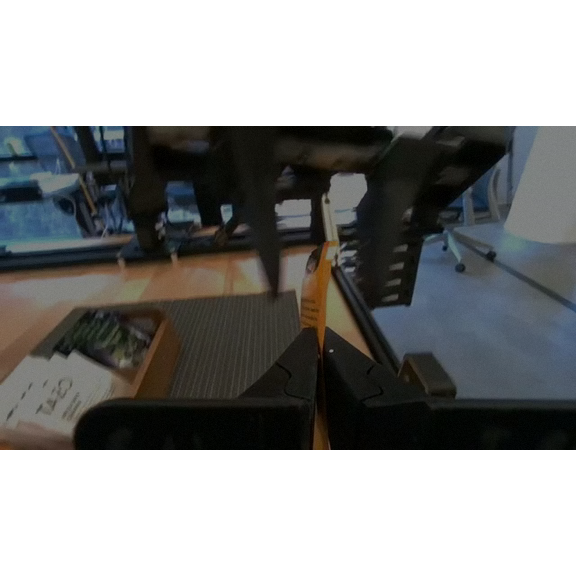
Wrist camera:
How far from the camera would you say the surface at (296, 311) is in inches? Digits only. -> 17.4
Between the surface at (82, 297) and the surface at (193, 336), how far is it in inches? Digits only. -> 10.2
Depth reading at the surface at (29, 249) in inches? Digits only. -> 26.5
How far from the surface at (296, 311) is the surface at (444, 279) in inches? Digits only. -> 86.0
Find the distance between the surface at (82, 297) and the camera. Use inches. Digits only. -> 19.9
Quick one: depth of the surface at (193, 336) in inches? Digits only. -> 15.8
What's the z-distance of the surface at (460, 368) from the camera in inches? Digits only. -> 56.9
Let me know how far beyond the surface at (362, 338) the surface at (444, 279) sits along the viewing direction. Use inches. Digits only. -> 74.0
